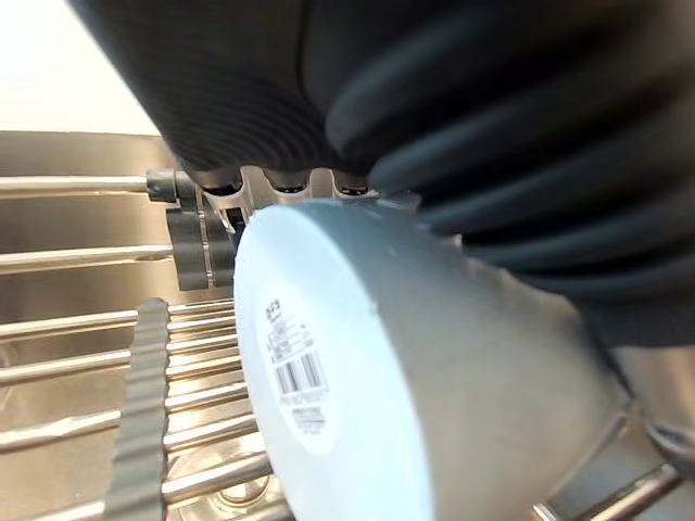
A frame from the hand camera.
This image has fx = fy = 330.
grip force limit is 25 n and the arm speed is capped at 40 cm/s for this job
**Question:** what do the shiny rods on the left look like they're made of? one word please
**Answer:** metal

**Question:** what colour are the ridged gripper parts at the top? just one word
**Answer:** black

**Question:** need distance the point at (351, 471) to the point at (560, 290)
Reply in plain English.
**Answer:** Going straight from the point at (351, 471) to the point at (560, 290) covers 50 mm.

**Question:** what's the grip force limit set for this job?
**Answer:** 25 n

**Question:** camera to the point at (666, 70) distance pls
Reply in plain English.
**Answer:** Relative to the camera, the point at (666, 70) sits at a depth of 45 mm.

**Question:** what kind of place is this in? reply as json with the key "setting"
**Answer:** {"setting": "kitchen sink"}

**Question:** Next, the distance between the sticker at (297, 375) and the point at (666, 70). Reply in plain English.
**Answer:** The direct distance between the sticker at (297, 375) and the point at (666, 70) works out to 80 mm.

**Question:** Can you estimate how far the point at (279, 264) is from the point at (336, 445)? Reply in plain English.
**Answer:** The distance from the point at (336, 445) to the point at (279, 264) is 37 mm.

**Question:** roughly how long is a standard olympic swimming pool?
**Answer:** about 50 metres

